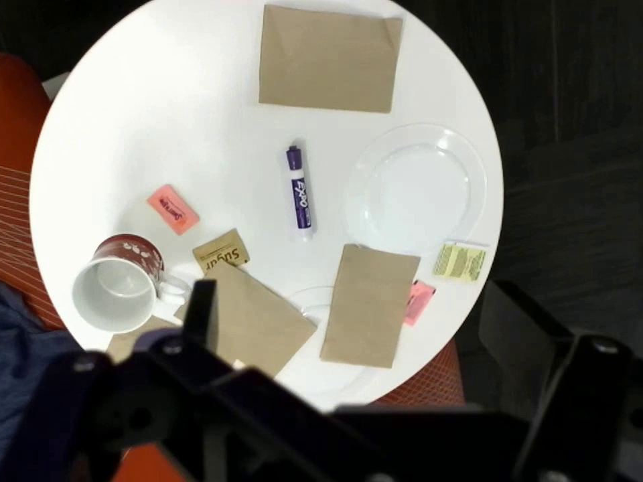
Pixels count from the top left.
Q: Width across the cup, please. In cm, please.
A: 12.8 cm.
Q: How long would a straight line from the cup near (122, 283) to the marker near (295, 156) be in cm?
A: 27.7 cm.
